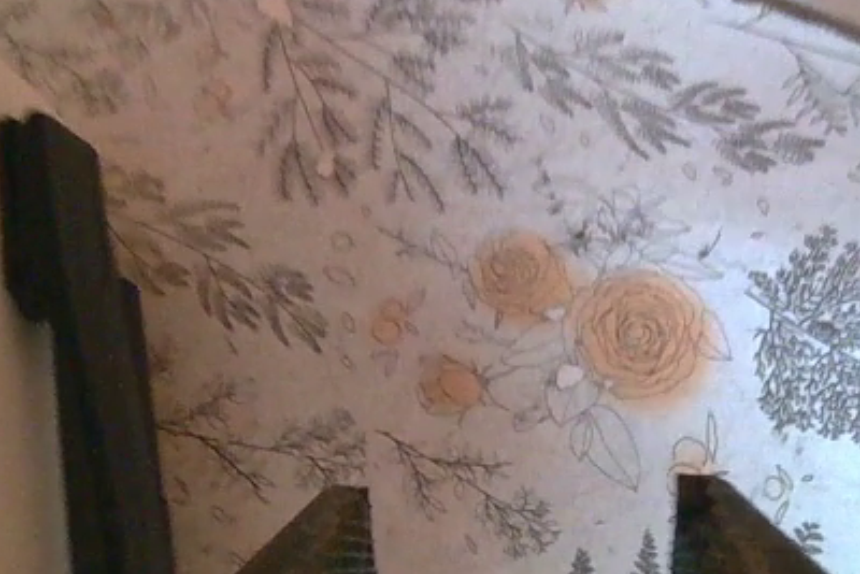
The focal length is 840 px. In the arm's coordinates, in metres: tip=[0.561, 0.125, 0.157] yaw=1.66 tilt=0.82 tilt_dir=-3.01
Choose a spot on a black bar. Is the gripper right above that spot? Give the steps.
Black bar: pixel (84, 364)
Where the gripper would land: (548, 538)
Error right in the picture ~ -0.095 m
Error up in the picture ~ 0.035 m
Picture right, in the arm's axes = (cos(yaw), sin(yaw)) = (cos(1.66), sin(1.66)) = (-0.089, 0.996)
Picture up, in the arm's axes = (-sin(yaw), cos(yaw)) = (-0.996, -0.089)
Move = error right * picture right + error up * picture up = -0.095 * (-0.089, 0.996) + 0.035 * (-0.996, -0.089) = (-0.026, -0.098) m
Target = tip + move = (0.561, 0.125) + (-0.026, -0.098) = (0.535, 0.027) m
Distance to move = sqrt((-0.026)**2 + (-0.098)**2) = 0.101 m
Lined up (within 0.02 m)? 0.101 >= 0.02, so no
